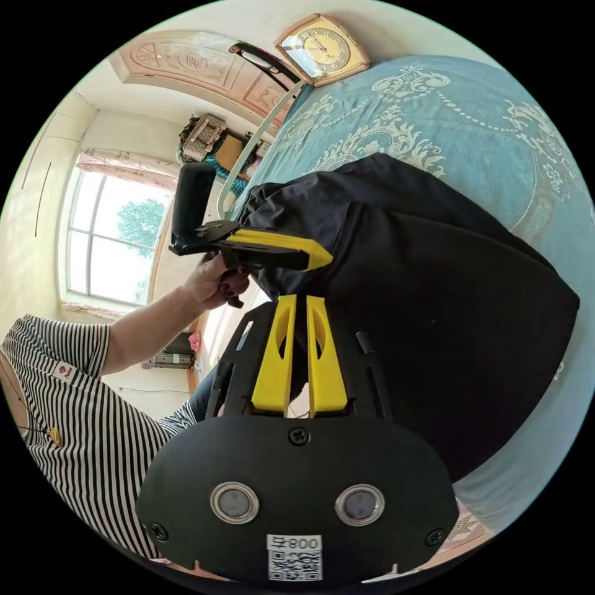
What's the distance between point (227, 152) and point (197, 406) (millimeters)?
That's roughly 2786 millimeters.
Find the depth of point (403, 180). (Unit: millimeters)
Close to 196 millimeters.
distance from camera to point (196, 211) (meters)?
Its depth is about 0.161 meters.
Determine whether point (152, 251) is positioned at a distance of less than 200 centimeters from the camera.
No.
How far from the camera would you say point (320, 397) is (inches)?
Close to 2.4 inches.
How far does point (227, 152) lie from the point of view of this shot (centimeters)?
Roughly 174.6 centimeters.
